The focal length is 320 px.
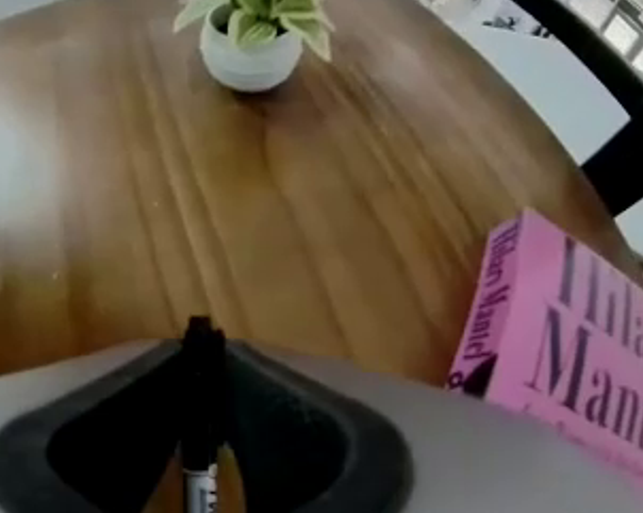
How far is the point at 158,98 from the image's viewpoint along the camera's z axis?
0.537 feet

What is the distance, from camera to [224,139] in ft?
0.544

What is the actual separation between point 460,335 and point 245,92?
0.180 metres

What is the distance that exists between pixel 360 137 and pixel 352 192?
0.133 ft

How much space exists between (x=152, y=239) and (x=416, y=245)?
0.431 ft

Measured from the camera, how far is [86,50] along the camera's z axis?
0.537 feet

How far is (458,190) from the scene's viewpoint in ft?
0.634

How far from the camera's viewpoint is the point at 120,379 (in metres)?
0.073

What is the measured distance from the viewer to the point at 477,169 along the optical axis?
0.204 metres

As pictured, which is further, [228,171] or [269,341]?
[228,171]

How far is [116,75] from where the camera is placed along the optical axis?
0.162 m

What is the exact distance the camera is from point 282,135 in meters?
0.176

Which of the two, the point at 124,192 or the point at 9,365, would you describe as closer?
the point at 9,365

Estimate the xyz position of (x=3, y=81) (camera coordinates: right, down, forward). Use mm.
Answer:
(-233, -125, 135)

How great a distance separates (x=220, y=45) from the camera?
0.469 feet

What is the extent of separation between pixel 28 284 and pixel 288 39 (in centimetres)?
18.6

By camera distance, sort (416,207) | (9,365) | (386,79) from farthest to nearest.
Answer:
(386,79) > (416,207) > (9,365)

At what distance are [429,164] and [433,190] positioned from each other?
18 millimetres

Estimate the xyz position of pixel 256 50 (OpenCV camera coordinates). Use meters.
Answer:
(-0.028, -0.108, 0.144)

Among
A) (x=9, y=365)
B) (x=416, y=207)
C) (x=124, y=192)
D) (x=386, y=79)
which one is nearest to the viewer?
(x=9, y=365)

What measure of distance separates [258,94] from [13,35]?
0.250 meters

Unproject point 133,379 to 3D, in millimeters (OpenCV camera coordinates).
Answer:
(-47, 36, 76)
